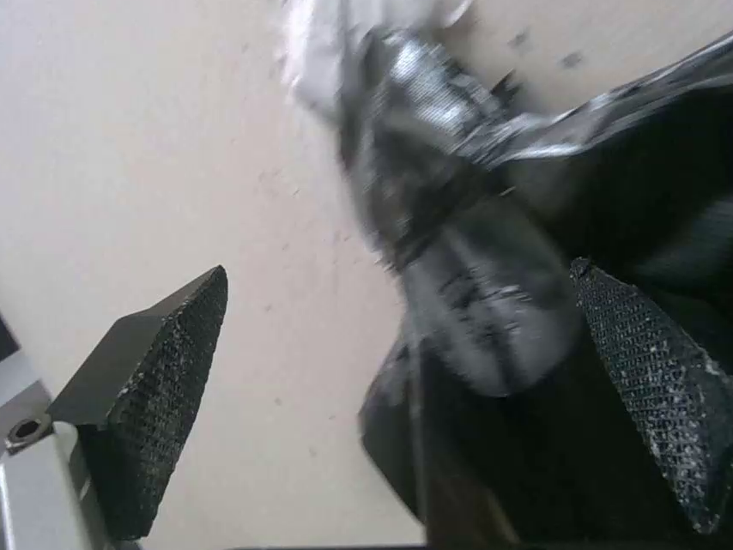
> How far back from the lens is pixel x=468, y=14? Measure in centimeters. No need to be exact.
13 centimeters
> How far back from the lens is pixel x=657, y=39? Measure in centimeters. No need to be exact.
11 centimeters
> How far back from the lens is pixel x=583, y=485? Measure in centimeters. No need to be exact.
14 centimeters
> How far back from the lens is pixel x=564, y=3? Measure in centimeters. No need to be exact.
12 centimeters
